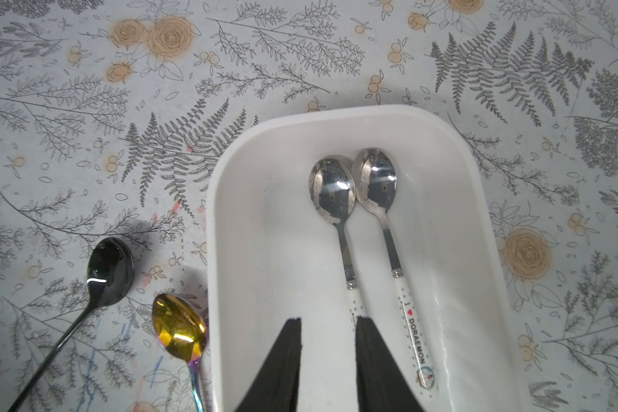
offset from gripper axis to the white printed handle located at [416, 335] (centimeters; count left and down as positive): [-6, 8]
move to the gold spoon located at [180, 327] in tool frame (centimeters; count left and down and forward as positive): [11, 7, 5]
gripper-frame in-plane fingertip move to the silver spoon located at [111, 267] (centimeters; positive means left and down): [16, 4]
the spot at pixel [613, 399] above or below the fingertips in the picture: below
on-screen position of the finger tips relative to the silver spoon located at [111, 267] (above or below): below
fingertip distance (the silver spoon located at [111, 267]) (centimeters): 18
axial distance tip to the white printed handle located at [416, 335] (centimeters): 6
